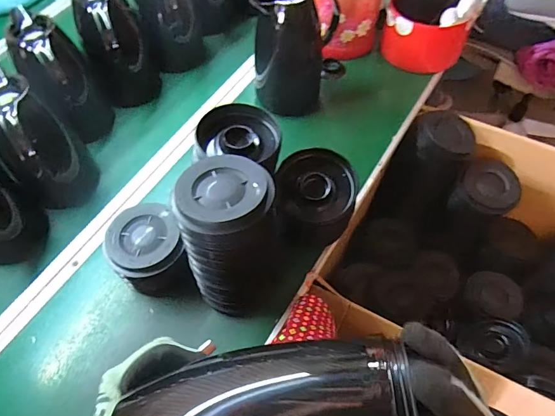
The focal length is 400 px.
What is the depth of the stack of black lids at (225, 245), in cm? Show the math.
Edges: (220, 155), (233, 316)
Actual span ≈ 22.7 cm
Span in the image = √((233 − 220)² + (316 − 155)²) = 162 px
Distance from the camera = focal length × actual span / span in the image = 400 × 22.7 / 162 = 56.0 cm
